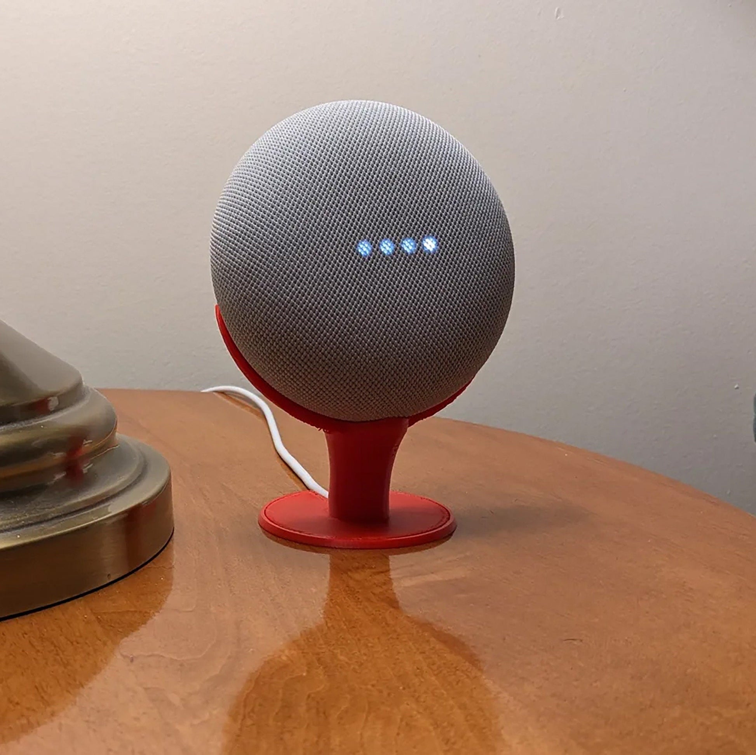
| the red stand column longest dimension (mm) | 32 |
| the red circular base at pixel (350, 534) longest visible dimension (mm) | 61 |
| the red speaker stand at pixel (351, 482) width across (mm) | 96 |
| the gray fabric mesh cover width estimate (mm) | 92 |
